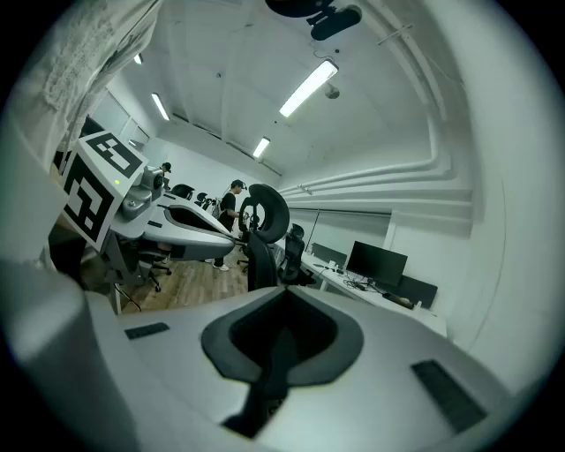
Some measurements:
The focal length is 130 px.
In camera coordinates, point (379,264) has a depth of 1.22 metres.
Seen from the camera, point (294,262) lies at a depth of 1.89 metres.
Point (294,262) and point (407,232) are 1.54 metres apart.
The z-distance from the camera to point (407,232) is 1.25 metres.
